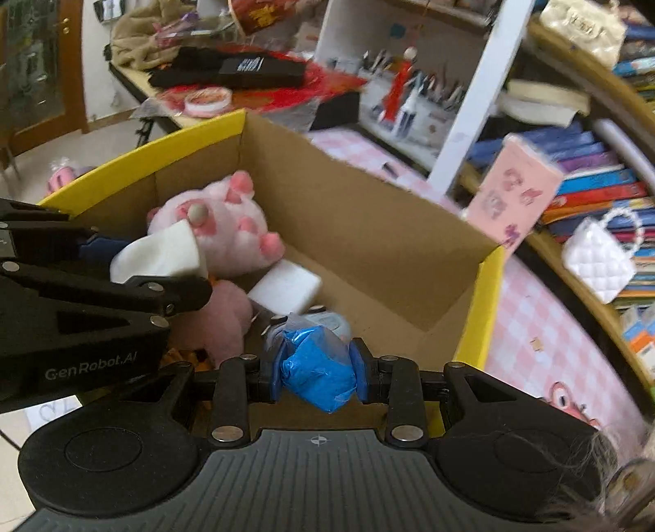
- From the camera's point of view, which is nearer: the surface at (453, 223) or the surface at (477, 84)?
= surface at (453, 223)
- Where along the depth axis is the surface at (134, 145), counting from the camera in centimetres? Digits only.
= 163.0
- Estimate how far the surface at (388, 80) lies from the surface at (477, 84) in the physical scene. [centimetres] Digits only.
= 30.1
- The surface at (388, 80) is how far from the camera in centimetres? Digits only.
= 57.4
